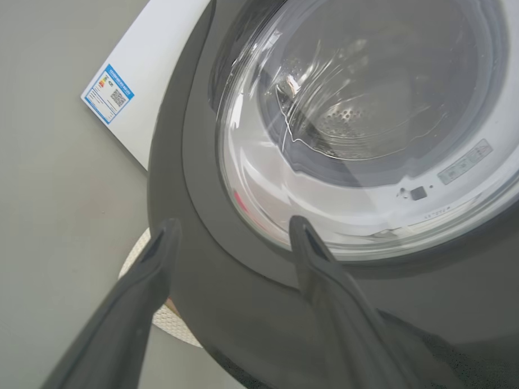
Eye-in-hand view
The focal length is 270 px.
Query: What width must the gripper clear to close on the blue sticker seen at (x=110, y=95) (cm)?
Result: 7.4
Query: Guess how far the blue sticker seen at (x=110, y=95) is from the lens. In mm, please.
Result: 554
